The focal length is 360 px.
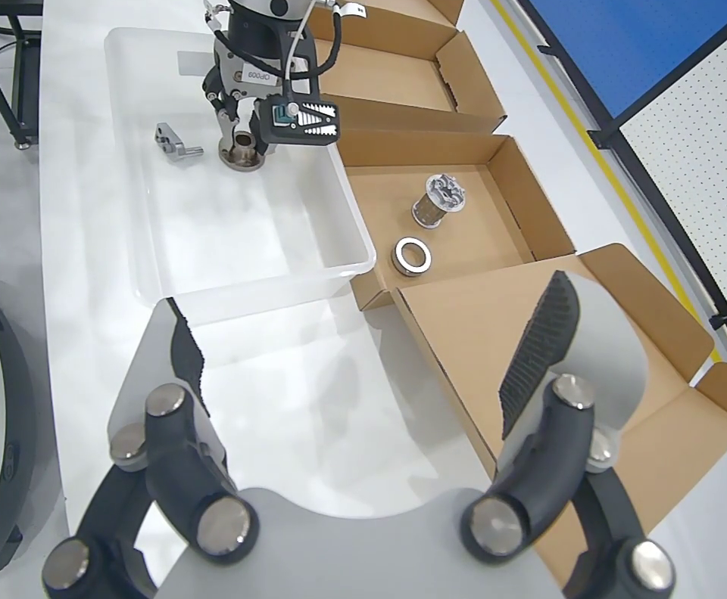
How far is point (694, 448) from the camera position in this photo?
34.6 centimetres

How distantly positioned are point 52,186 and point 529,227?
599mm

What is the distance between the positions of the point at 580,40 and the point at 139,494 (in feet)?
9.01

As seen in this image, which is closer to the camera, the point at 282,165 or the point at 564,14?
the point at 282,165

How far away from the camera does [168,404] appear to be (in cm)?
8.2

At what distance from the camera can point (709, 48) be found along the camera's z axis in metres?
1.43

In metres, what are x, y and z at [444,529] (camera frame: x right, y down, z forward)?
(0.013, 0.037, 0.061)

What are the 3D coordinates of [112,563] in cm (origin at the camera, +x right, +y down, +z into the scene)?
(-4.6, 4.8, 7.0)

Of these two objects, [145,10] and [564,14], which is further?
[564,14]

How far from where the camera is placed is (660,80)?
1.64m

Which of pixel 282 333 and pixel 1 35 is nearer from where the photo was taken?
pixel 282 333

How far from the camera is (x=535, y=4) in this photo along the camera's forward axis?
79.60 inches

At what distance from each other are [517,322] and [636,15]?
2357 millimetres

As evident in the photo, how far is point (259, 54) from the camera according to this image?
29.7 cm

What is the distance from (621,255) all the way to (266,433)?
0.48 meters

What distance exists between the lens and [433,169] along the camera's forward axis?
555 mm

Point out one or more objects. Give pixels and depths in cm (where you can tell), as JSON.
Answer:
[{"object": "clear plastic tray", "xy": [350, 266]}, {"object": "gear", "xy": [241, 159], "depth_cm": 42.0}]

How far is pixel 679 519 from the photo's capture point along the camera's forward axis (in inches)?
45.57
